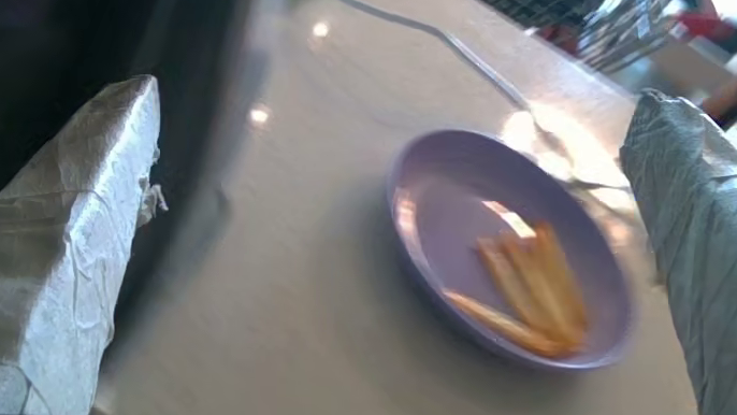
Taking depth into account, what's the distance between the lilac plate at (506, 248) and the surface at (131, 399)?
11.2 in

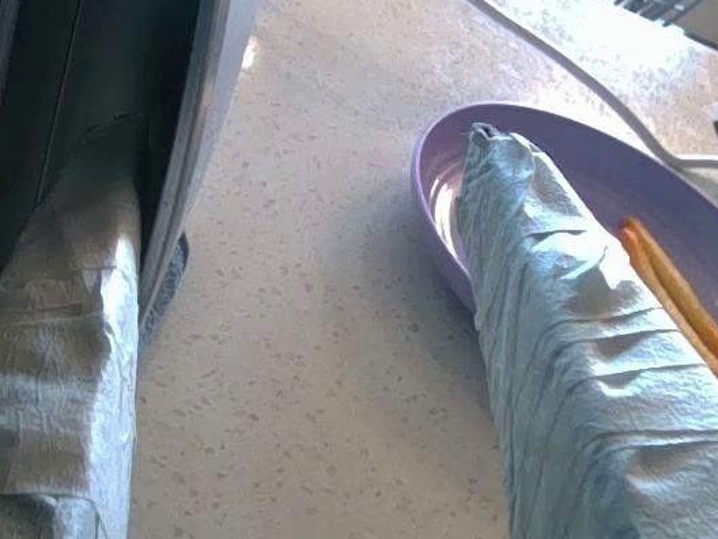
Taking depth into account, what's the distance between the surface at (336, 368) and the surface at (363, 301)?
1.6 in

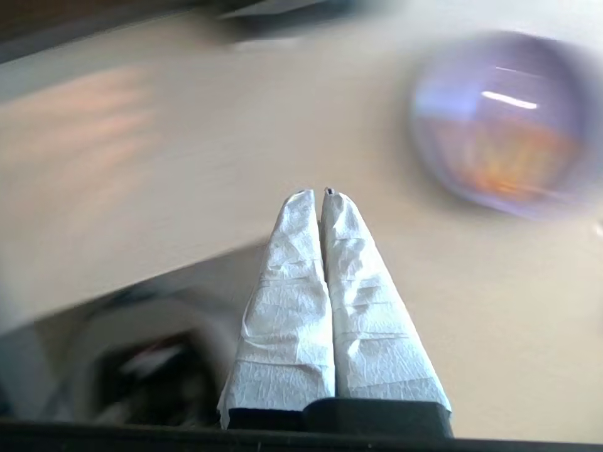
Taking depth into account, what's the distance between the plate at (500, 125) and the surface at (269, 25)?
10.5 in

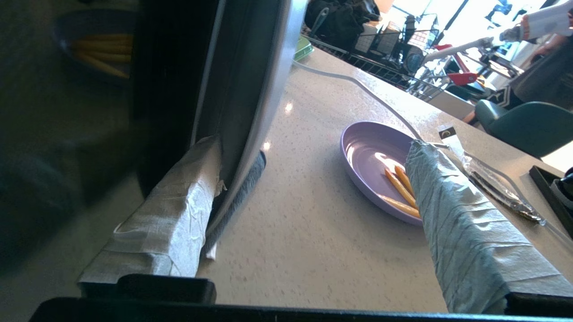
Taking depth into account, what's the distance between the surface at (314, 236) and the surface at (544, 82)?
79.1 in

